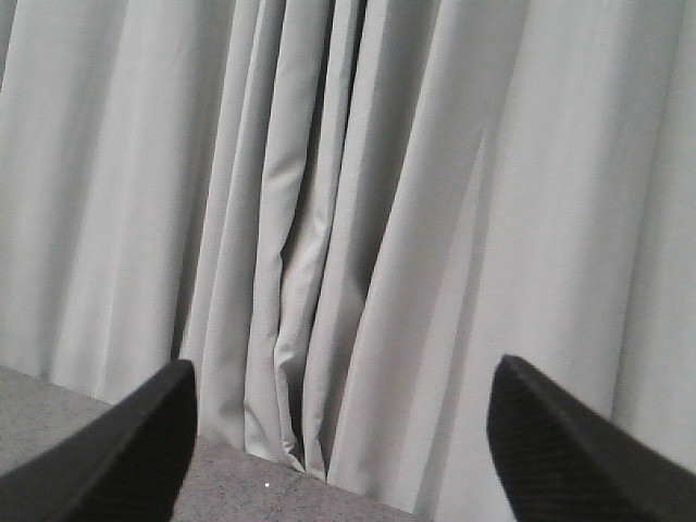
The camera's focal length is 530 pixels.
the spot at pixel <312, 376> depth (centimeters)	61.4
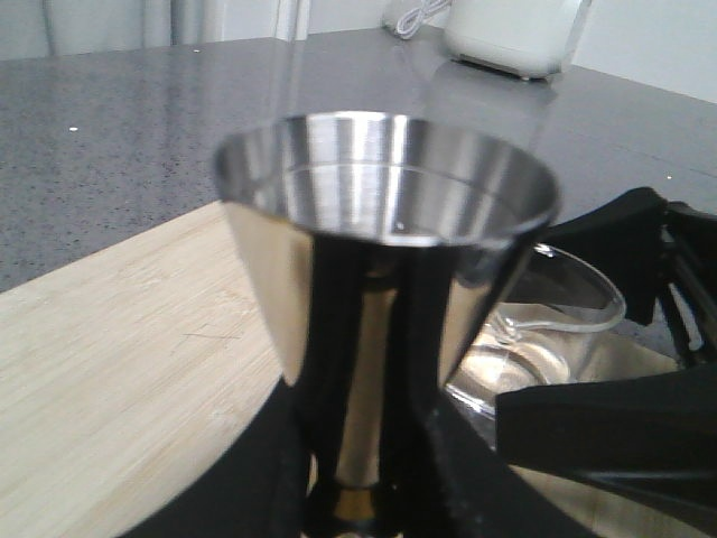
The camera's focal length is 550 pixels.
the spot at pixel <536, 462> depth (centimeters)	15.4
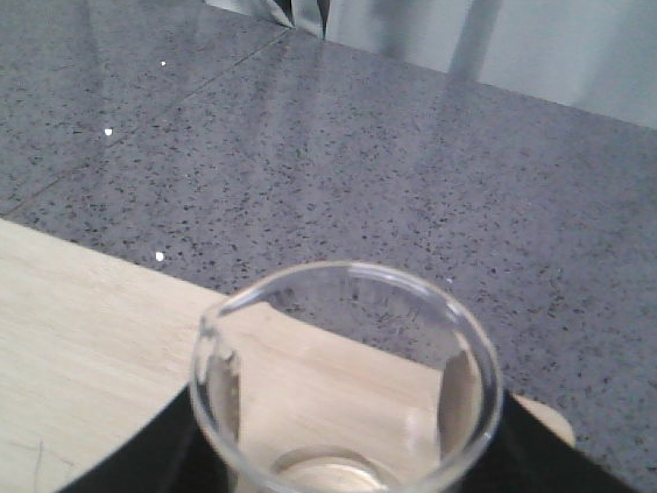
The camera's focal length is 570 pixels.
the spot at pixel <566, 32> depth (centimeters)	42.9
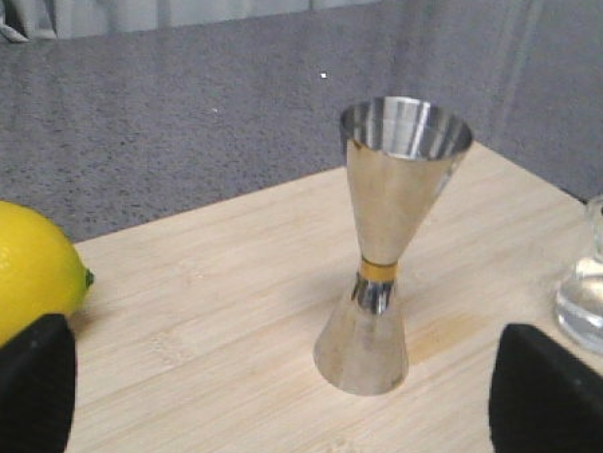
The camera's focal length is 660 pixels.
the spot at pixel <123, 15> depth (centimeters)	65.5
